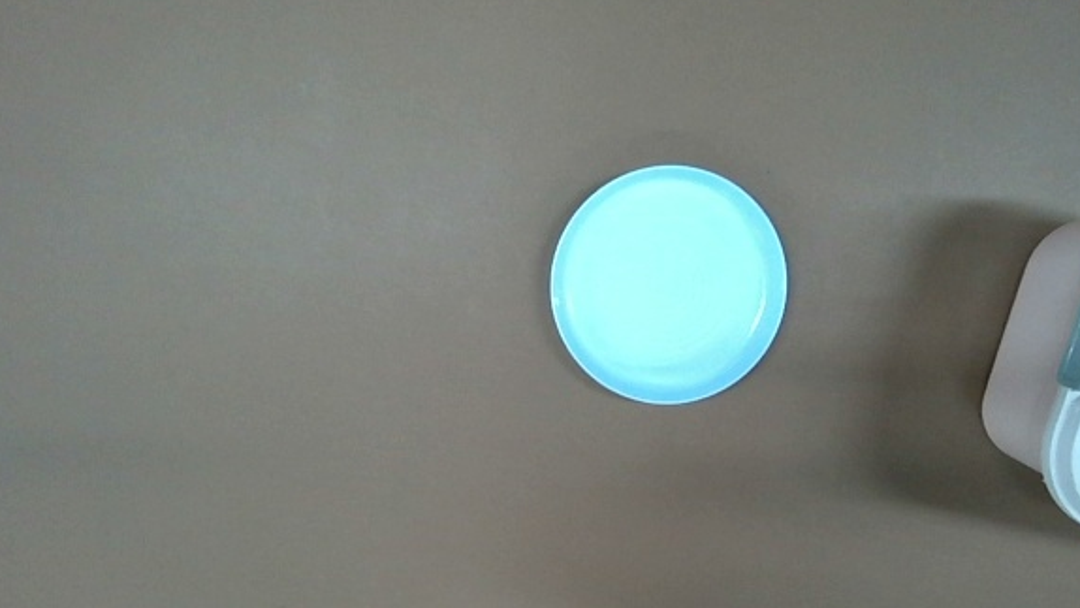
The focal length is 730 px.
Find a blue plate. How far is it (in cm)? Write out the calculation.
Location: (670, 279)
Edges: (669, 166), (669, 403)
Span in pixels = 403 − 166 = 237 px
Actual span ≈ 18.7 cm
Depth = focal length × actual span / span in pixels = 730 × 18.7 / 237 = 57.6 cm
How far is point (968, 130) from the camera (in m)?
0.573
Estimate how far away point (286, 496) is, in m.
0.626
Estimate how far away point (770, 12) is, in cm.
55.7
